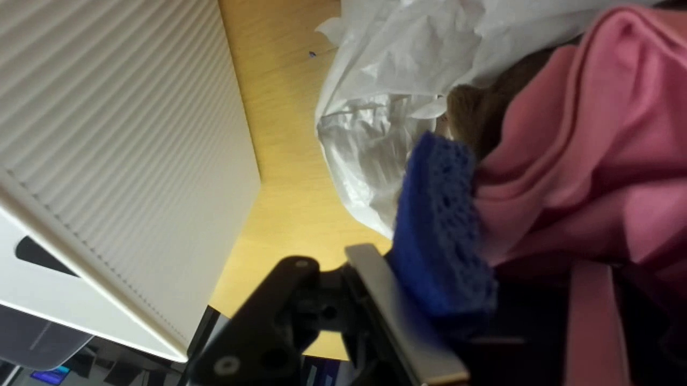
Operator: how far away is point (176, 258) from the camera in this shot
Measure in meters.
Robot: 0.229 m
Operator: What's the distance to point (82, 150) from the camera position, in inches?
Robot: 5.8 in
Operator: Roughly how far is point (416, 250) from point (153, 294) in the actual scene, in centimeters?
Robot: 17.0 cm
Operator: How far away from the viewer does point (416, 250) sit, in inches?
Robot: 3.9 in
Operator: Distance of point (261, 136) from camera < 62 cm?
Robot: yes
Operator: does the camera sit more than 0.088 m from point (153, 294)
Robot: yes
